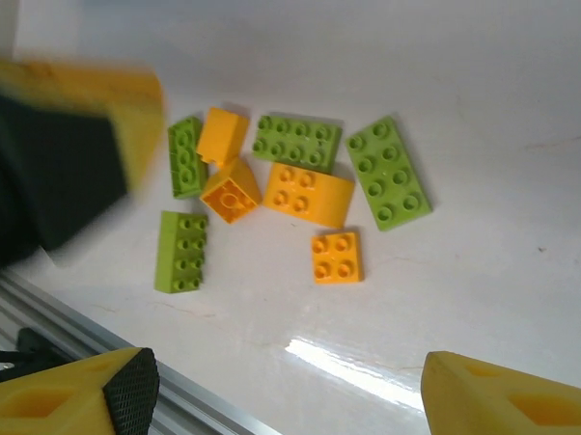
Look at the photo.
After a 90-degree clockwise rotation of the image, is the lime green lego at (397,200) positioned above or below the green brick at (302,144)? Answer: Below.
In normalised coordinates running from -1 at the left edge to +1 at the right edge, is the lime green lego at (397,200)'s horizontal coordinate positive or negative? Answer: Positive.
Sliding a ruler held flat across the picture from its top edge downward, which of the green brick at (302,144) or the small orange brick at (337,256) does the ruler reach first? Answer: The green brick.
